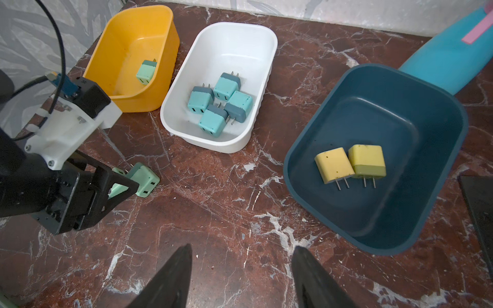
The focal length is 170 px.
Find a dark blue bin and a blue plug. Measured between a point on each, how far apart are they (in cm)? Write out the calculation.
Dark blue bin: pixel (382, 108), depth ≈ 30.8 cm
Blue plug: pixel (228, 85), depth ≈ 34.3 cm
Difference in the image plane ≈ 28.2 cm
Depth difference = 34.3 − 30.8 = 3.5 cm
Straight-line distance = √(difference in the image plane² + depth difference²) = √(28.2² + 3.5²) = 28.4 cm
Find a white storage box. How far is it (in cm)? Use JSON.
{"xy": [235, 47], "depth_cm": 38.6}
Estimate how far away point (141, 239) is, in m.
0.29
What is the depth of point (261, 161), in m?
0.31
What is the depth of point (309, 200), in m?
0.27
